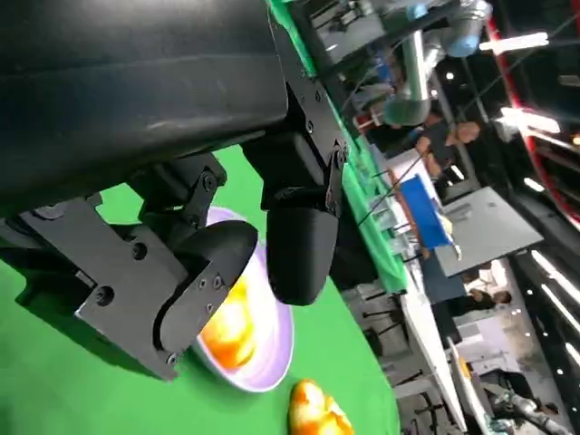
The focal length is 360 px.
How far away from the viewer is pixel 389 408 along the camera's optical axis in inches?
29.27

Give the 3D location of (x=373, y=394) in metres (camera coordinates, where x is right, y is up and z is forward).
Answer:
(0.154, -0.345, 0.693)

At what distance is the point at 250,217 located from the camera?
0.532m

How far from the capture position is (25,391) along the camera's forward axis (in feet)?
0.622

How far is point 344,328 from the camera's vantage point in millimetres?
706

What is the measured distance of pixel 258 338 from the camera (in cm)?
39.8

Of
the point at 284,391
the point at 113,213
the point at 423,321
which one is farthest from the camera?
the point at 423,321

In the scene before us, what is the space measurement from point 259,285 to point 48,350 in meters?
0.263

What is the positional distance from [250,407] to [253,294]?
0.411ft

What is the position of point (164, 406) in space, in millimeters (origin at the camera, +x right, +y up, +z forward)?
(-97, -140, 262)

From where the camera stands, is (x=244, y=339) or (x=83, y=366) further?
(x=244, y=339)

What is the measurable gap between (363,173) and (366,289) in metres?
0.398

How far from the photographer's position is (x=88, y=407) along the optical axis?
21.4 cm

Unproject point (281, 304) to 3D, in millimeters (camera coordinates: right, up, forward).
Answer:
(-18, -111, 465)

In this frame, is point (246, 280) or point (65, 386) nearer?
point (65, 386)

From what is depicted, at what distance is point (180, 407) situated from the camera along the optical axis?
0.900ft

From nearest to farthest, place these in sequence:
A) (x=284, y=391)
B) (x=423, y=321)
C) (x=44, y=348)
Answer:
(x=44, y=348)
(x=284, y=391)
(x=423, y=321)

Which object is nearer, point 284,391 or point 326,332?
point 284,391

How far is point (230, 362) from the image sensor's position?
12.41 inches

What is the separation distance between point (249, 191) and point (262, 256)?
12.3 centimetres

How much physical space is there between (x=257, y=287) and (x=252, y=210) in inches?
5.63

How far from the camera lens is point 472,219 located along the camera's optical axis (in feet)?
5.209
